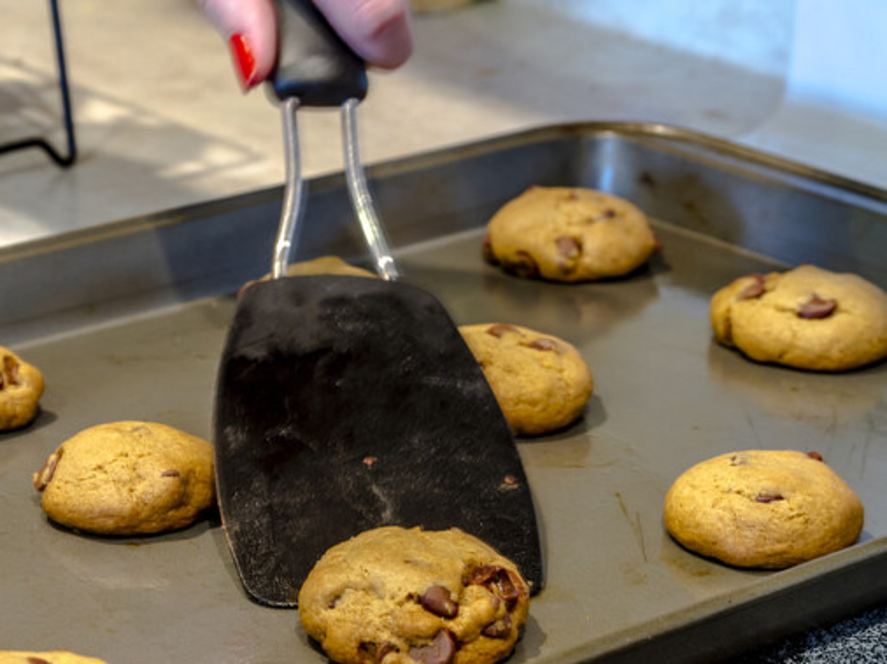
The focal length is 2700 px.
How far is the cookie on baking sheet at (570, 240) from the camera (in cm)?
91.0
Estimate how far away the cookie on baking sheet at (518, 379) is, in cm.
81.1
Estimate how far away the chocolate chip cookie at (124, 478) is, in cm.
76.8
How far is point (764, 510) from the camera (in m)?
0.745
